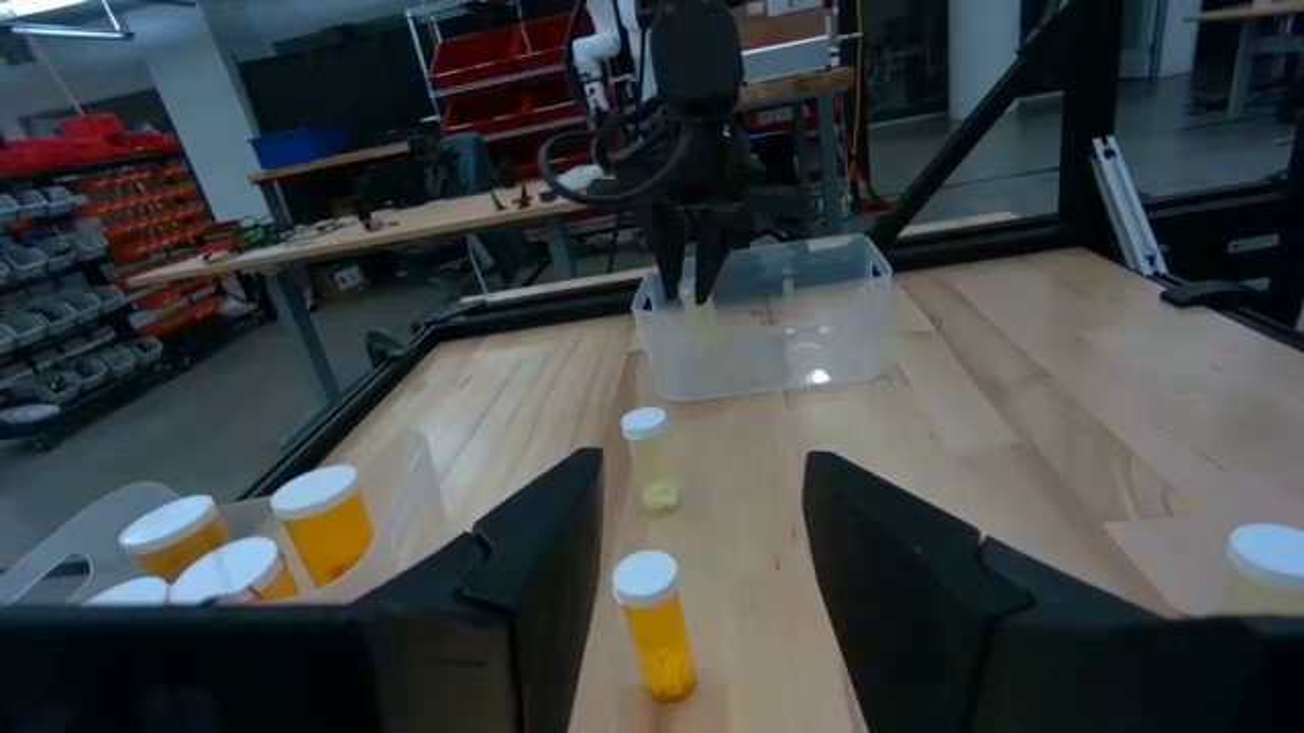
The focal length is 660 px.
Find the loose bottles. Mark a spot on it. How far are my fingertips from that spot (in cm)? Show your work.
Where the fingertips would meet: at (718, 487), depth ≈ 11.0 cm
Loose bottles: at (657, 619), depth ≈ 26.3 cm
Forward = object depth - fingertip depth = 26.3 - 11.0 = 15.3 cm
Right of the fingertips ≈ -1.0 cm
Down from the fingertips ≈ 8.0 cm
Distance = √(forward² + right² + down²) = √(15.3² + (-1.0)² + 8.0²) = 17.3 cm
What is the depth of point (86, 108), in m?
4.294
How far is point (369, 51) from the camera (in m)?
4.246
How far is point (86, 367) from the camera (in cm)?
358.7
